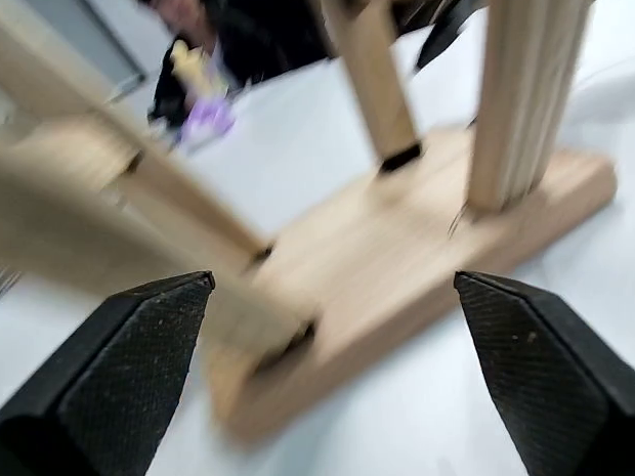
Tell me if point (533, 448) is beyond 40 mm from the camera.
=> Yes.
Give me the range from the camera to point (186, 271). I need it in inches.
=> 4.4 in.
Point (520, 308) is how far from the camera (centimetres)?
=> 6.6 cm.
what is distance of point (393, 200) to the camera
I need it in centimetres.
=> 22.7 cm.
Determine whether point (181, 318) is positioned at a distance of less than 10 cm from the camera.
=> Yes.
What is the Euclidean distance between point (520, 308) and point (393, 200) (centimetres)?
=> 16.7 cm.
